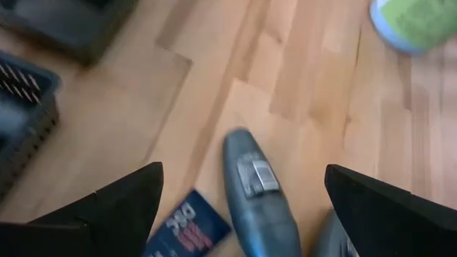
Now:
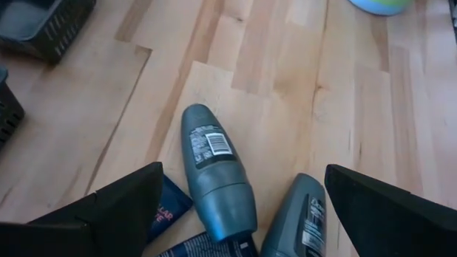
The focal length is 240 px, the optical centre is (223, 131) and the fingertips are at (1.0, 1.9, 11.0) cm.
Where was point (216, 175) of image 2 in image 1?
[264, 211]
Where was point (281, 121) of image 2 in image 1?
[315, 151]
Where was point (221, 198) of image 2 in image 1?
[269, 238]
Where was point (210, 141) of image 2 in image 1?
[259, 173]
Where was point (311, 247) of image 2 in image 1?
out of view
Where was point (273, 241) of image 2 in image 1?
out of view
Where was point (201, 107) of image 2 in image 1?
[245, 133]
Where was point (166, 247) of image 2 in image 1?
out of view
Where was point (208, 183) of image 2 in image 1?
[256, 218]
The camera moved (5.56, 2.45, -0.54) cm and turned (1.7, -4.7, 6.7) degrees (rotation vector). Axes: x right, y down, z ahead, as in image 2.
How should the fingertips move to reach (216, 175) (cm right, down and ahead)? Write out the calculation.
Same point in image 1: (264, 211)
Lens distortion: small
Without the rotation = (264, 211) rotated by (-1.7, 4.7, -6.7) degrees = (295, 214)
Disparity in x = 295 − 216 = 79 px
Pixels from centre = 295 − 223 = 72 px
Depth = (focal length × move right − pixels from centre × move ahead) ÷ disparity = (240 × 5.56 − 72 × (-0.54)) ÷ 79 = (1334.4 − (-38.88)) ÷ 79 = 1373.28 ÷ 79 = 17.4 cm
Right of the camera = (x − centre x) × depth ÷ focal length = (216 − 223) × 17.4 ÷ 240 = -0.5 cm
Down from the camera = (y − centre y) × depth ÷ focal length = (175 − 131) × 17.4 ÷ 240 = 3.2 cm
From the fingertips = (right, down, depth) − fingertips = (-0.5, 3.2, 17.4) − (1.0, 1.9, 11.0) = (-1.5, 1.3, 6.4) cm
Between the fingers? no
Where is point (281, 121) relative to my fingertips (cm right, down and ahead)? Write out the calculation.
Same point in image 1: (315, 151)
Lens distortion: small
Without the rotation = (315, 151) rotated by (-1.7, 4.7, -6.7) degrees = (341, 147)
Disparity in x = 341 − 281 = 60 px
Pixels from centre = 341 − 223 = 118 px
Depth = (focal length × move right − pixels from centre × move ahead) ÷ disparity = (240 × 5.56 − 118 × (-0.54)) ÷ 60 = (1334.4 − (-63.72)) ÷ 60 = 1398.12 ÷ 60 = 23.3 cm
Right of the camera = (x − centre x) × depth ÷ focal length = (281 − 223) × 23.3 ÷ 240 = 5.6 cm
Down from the camera = (y − centre y) × depth ÷ focal length = (121 − 131) × 23.3 ÷ 240 = -1.0 cm
From the fingertips = (right, down, depth) − fingertips = (5.6, -1.0, 23.3) − (1.0, 1.9, 11.0) = (4.6, -2.9, 12.3) cm
Between the fingers? no
